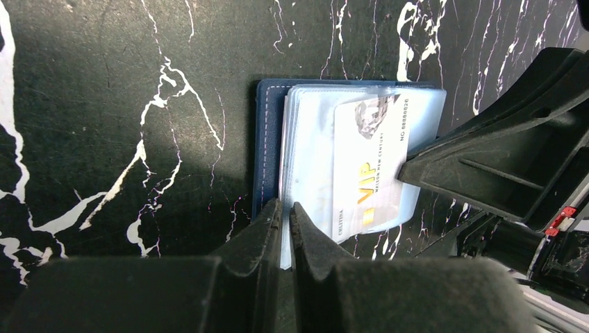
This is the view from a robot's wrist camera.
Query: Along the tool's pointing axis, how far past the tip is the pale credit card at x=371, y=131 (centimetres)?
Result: Around 4.1 centimetres
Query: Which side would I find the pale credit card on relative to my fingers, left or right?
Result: Right
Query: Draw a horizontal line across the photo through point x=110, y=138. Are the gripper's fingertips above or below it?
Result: Below
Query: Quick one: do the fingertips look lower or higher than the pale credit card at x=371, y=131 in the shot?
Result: Lower
